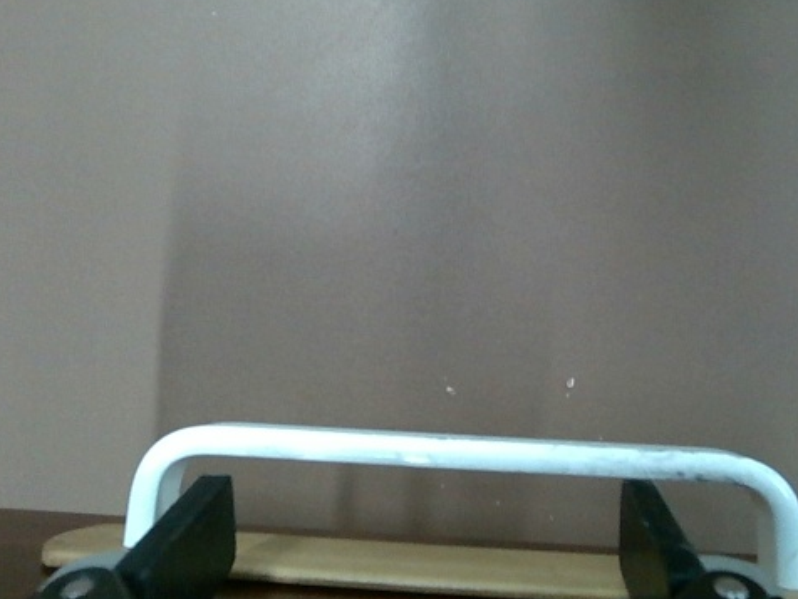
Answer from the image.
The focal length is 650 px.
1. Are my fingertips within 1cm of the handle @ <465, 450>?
Nope
